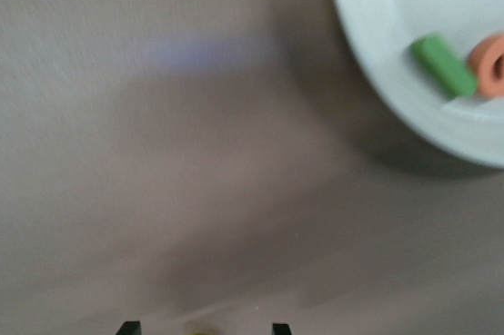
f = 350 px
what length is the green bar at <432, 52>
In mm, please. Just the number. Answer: 32
